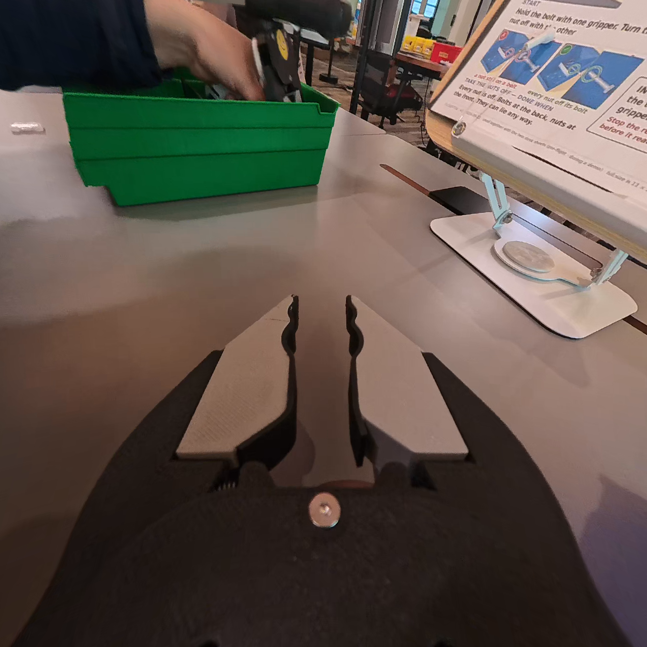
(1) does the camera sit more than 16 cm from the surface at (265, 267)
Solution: yes
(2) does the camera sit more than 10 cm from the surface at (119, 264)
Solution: yes
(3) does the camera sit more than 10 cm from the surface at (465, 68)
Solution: yes
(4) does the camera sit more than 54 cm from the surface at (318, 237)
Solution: no
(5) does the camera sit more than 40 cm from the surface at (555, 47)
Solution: no
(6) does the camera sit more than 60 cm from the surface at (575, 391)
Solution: no
